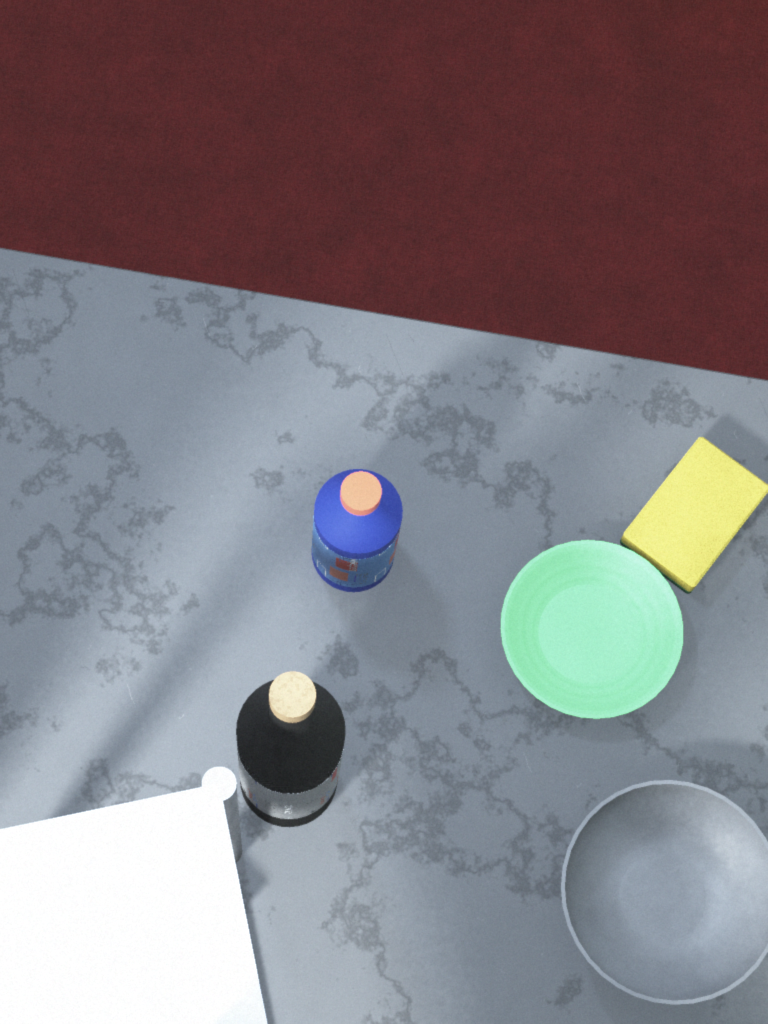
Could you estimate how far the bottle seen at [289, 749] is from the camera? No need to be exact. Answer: The depth is 140 cm.
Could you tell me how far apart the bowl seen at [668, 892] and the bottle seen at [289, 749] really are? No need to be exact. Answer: Estimated: 37 cm.
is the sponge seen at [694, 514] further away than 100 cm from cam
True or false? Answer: true
